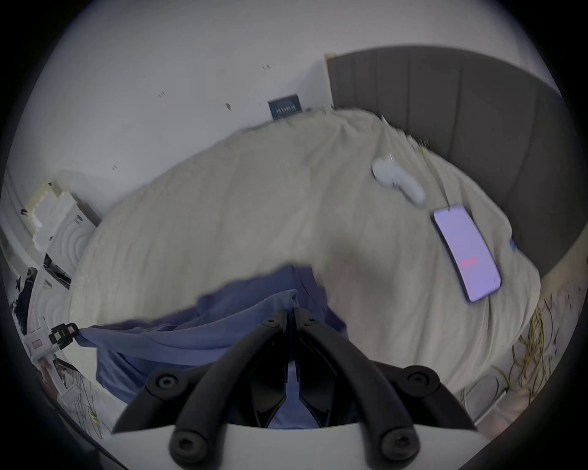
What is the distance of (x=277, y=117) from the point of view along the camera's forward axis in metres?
0.877

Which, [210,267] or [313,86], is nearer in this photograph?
[210,267]

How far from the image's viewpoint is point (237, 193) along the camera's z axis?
0.389m

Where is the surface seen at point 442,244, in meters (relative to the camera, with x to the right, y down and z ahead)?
(0.220, 0.013, 0.199)

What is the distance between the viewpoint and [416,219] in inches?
9.27

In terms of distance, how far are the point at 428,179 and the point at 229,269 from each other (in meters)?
0.403

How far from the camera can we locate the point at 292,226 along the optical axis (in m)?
0.287

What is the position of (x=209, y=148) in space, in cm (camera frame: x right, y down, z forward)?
(-44.7, -46.2, 77.8)

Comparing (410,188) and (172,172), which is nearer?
(410,188)

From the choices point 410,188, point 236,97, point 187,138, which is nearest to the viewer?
point 410,188

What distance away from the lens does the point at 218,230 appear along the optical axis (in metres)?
0.329

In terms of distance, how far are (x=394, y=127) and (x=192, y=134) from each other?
1052 mm

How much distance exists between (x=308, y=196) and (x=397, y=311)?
238 millimetres

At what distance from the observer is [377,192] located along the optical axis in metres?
0.285

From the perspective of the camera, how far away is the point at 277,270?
0.246m

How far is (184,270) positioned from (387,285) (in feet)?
1.117

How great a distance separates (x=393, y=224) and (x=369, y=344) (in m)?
0.177

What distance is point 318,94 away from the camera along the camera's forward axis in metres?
0.800

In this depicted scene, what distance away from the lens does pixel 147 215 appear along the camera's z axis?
0.497m

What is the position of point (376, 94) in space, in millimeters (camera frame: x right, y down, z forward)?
(261, -449, 393)

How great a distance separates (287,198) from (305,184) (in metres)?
0.048

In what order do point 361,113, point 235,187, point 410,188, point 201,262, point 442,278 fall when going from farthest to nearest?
point 361,113, point 235,187, point 201,262, point 410,188, point 442,278
